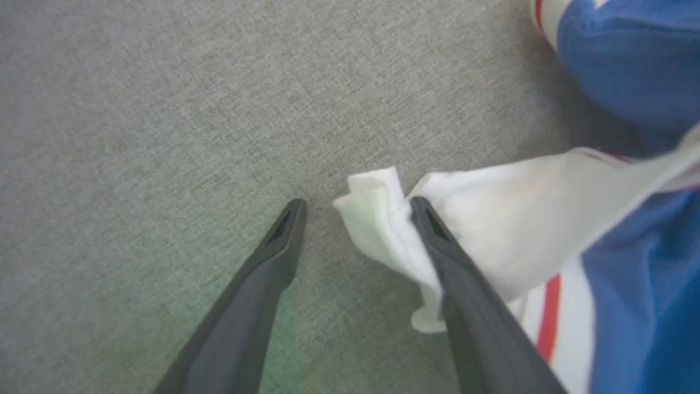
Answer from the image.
How far away does the point at (289, 77) sit from the point where this was shot? Reply in plain English.
By my estimate, the point at (289, 77) is 107 millimeters from the camera.
What is the distance between the camera and the point at (274, 79)? Reply in plain English.
Measured from the camera, the point at (274, 79) is 107 millimeters away.
For this image, determine the depth of the point at (298, 16). Reply in plain English.
The depth of the point at (298, 16) is 110 millimeters.
Are the camera and the point at (188, 53) more than 71 millimeters apart?
yep
